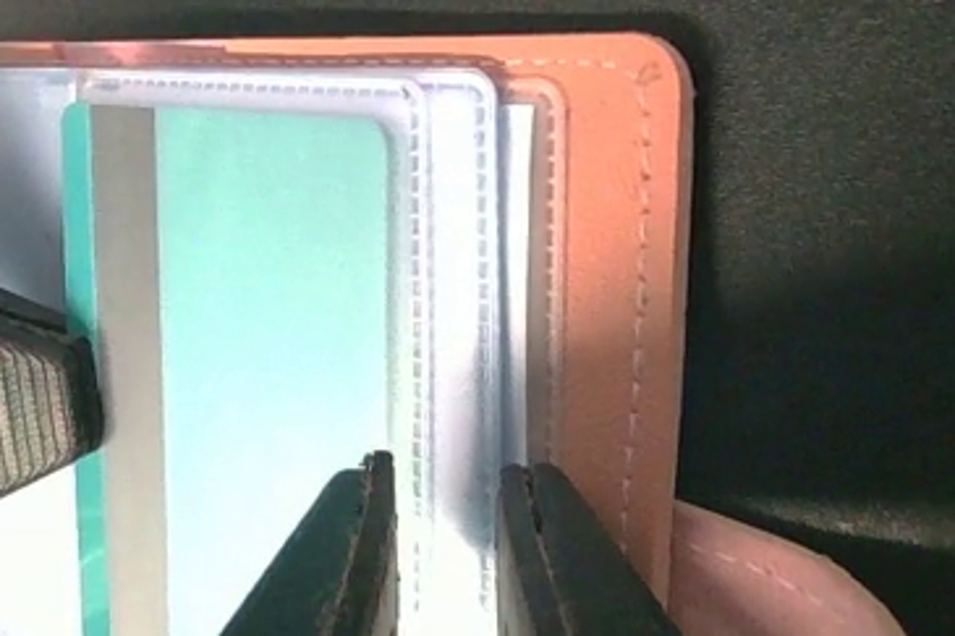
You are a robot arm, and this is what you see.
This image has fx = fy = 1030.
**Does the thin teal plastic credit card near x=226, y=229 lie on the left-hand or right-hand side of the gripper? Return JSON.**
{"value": "left"}

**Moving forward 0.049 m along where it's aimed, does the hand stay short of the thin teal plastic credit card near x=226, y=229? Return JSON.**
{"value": false}

